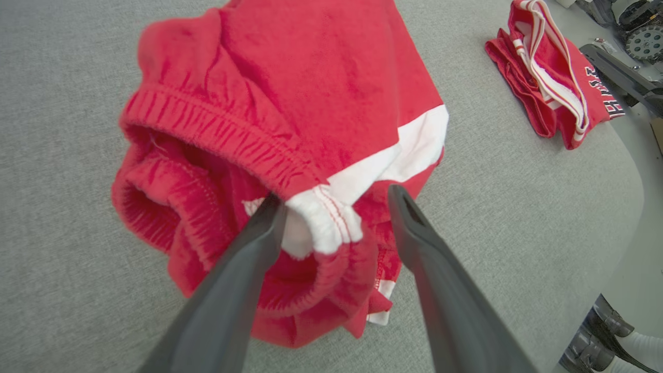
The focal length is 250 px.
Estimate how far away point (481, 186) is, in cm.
21.8
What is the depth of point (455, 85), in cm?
25.9
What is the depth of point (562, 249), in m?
0.230
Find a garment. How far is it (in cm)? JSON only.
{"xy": [286, 105], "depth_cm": 10.5}
